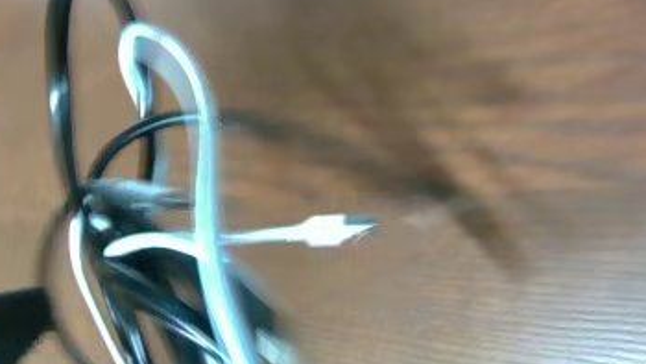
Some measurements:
Find the depth of the surface at column 268, row 217.
(1) 40cm
(2) 19cm
(3) 9cm
(4) 5cm
-> 1
Find the depth of the surface at column 595, row 4.
(1) 27cm
(2) 14cm
-> 1
Find the depth of the surface at column 246, row 157.
(1) 42cm
(2) 23cm
-> 1
Find the depth of the surface at column 515, row 113.
(1) 53cm
(2) 16cm
(3) 97cm
(4) 29cm
-> 4
